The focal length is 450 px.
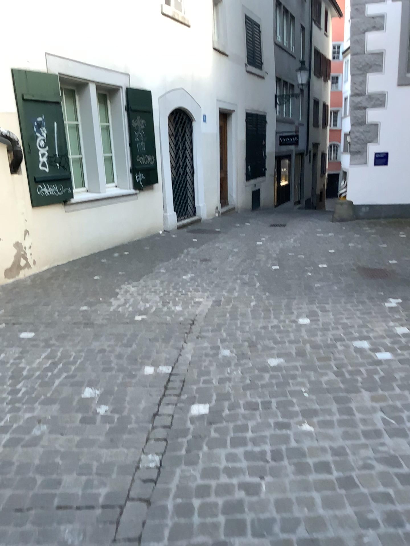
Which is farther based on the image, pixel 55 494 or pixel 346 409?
pixel 346 409

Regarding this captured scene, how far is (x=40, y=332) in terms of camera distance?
382 centimetres

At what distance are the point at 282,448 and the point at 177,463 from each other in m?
0.50

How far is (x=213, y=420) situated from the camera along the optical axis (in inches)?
97.1

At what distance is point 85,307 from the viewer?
4453mm

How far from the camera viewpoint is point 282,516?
173 cm

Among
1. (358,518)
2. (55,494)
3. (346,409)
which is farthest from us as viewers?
(346,409)

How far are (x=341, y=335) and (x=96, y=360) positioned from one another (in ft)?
6.02

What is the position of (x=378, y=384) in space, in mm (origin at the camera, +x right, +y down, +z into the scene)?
(1020, 687, 2660)

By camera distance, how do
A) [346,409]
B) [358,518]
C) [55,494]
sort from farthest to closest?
[346,409]
[55,494]
[358,518]

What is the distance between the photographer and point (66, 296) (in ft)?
15.7

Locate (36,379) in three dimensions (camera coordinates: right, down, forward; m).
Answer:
(-1.11, 0.75, 3.00)

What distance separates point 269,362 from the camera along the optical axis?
3.08m

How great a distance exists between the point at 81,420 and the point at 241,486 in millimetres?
1035

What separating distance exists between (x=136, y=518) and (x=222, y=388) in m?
1.10

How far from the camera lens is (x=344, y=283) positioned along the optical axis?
4.78 meters

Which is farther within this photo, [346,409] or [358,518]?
[346,409]

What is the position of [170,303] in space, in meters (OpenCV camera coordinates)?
(-0.34, 0.36, 4.58)

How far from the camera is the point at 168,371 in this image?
3.11m

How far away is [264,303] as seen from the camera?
4.37m

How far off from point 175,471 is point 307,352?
57.1 inches

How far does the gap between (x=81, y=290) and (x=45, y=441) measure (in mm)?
2796
